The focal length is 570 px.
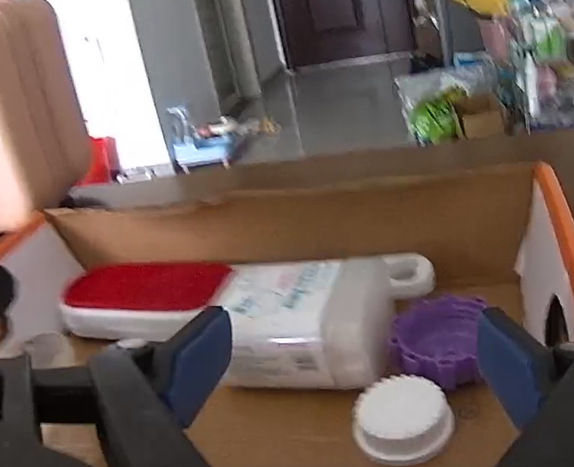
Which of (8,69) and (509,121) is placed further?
(509,121)

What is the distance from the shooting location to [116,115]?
9.322 ft

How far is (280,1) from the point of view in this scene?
446.4 centimetres

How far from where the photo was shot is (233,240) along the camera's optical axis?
1.108 ft

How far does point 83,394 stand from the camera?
0.09m

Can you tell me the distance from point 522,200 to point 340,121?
10.010 feet

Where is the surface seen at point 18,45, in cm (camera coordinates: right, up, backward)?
(-26.9, 17.5, -49.5)

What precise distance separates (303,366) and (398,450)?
2.25 inches

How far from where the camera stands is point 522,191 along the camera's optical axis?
0.906 ft

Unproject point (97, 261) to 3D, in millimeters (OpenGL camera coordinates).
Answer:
(-131, -21, -381)

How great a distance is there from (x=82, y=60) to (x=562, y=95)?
7.446ft

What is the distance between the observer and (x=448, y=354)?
237 mm

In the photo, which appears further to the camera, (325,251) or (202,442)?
(325,251)

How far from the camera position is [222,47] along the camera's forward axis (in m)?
3.75

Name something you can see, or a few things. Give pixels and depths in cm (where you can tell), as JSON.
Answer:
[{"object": "clear wipes pack", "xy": [303, 319]}, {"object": "purple toothed lid", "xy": [433, 340], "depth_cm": 24.6}, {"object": "red-topped white brush", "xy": [137, 301], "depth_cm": 32.5}, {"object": "white ridged cap", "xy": [403, 420], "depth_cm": 21.7}]

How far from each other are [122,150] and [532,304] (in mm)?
2890

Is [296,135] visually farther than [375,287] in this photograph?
Yes

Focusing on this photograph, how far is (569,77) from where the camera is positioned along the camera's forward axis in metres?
1.72
